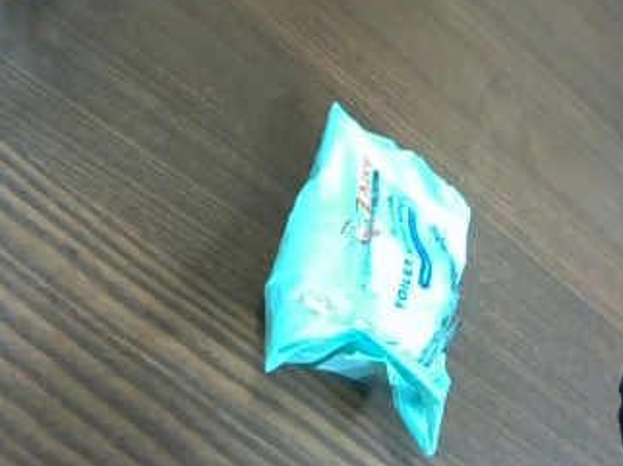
Q: Project the fingertip-to-teal packet at pixel (x=360, y=291) vector onto the approach axis: how long is it? Roughly is fine. Say it as you would aloud.
A: ten centimetres
Q: Determine whether the teal packet at pixel (x=360, y=291) is positioned to the right of the gripper in the frame. (Y/N)
A: Y
